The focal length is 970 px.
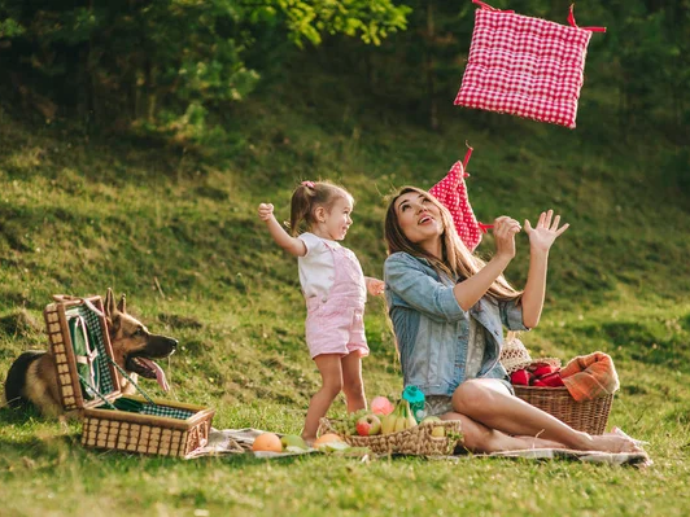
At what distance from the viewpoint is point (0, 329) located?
8643mm

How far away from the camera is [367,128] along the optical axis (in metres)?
19.2

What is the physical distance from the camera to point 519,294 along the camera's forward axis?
635 cm

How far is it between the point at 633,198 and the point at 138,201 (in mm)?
10697

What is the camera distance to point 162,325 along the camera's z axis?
31.7 ft

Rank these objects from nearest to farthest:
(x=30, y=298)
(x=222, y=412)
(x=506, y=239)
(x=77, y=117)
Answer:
1. (x=506, y=239)
2. (x=222, y=412)
3. (x=30, y=298)
4. (x=77, y=117)

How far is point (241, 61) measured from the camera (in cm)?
1538

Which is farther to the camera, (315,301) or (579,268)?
(579,268)

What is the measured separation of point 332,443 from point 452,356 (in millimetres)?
1023

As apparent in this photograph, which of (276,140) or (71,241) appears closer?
(71,241)

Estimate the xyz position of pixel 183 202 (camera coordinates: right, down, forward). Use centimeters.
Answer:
(-228, -79, 1367)

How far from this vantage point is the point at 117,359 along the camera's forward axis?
6825 millimetres

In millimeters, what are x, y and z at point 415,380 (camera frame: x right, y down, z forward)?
(439, 758, 6040)

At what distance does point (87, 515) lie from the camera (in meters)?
3.83

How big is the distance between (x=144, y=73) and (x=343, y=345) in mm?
9321

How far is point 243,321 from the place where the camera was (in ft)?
35.2

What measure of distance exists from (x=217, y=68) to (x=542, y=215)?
8.98 m

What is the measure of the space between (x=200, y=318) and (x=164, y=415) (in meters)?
4.18

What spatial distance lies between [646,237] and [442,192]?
1155cm

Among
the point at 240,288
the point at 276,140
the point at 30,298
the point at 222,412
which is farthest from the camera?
the point at 276,140

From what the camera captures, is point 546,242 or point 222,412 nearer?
point 546,242

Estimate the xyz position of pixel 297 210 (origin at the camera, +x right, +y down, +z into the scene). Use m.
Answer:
(-0.32, -0.33, 6.61)

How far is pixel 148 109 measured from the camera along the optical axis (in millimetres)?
14583
